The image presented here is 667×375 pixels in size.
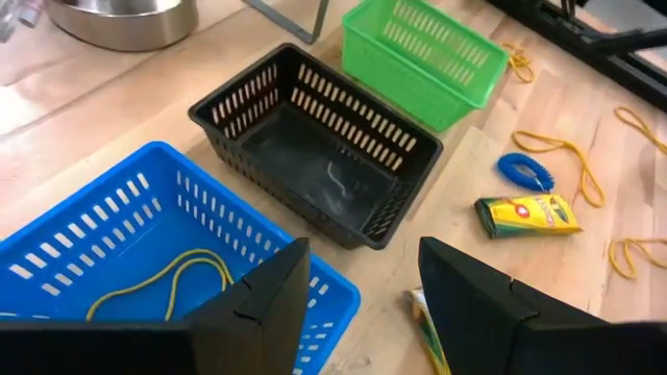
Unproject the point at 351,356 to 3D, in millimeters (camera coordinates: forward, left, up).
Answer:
(220, -10, -108)

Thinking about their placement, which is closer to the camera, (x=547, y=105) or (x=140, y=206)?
(x=140, y=206)

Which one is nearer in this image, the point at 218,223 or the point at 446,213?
the point at 218,223

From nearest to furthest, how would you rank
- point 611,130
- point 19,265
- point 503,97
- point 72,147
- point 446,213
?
point 19,265 → point 72,147 → point 446,213 → point 503,97 → point 611,130

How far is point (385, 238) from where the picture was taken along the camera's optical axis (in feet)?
0.68

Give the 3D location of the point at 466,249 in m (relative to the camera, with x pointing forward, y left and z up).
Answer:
(0.284, -0.110, -0.049)

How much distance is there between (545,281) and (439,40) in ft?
0.89

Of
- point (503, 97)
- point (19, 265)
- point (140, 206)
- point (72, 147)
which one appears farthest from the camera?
point (503, 97)

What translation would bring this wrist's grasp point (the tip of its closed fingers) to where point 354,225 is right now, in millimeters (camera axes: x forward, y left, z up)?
(158, -4, -8)

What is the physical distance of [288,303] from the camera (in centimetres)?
7.5

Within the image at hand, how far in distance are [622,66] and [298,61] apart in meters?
0.51

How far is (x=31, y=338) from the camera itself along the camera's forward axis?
1.36 inches

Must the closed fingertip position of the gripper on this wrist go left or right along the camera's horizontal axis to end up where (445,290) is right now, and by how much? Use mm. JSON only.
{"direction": "right", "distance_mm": 18}

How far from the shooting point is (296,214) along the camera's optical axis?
259 mm

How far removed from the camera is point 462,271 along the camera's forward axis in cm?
8.0

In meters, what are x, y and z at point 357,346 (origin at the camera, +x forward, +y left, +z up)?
(0.224, -0.014, -0.103)

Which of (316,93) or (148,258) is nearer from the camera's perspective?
(148,258)

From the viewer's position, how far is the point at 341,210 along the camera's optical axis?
27.1cm

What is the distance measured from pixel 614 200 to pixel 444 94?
23.9 cm

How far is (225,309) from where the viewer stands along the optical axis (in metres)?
0.06

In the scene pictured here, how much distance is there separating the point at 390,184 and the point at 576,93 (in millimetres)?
356

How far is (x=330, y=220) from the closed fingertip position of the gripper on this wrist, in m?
0.10

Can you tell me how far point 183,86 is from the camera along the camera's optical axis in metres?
0.29

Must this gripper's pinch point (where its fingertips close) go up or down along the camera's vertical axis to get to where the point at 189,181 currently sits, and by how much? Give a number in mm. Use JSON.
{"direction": "up", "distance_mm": 25}

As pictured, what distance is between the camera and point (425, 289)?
100mm

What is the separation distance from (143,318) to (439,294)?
0.18m

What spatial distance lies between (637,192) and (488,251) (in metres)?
0.24
